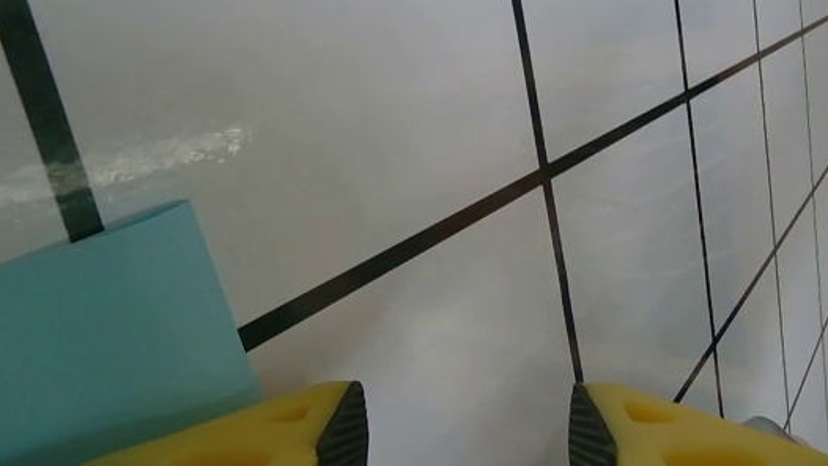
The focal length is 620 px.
How far are the tips of the gripper jaws from the blue paper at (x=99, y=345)? Give it in mm.
Answer:
roughly 51 mm
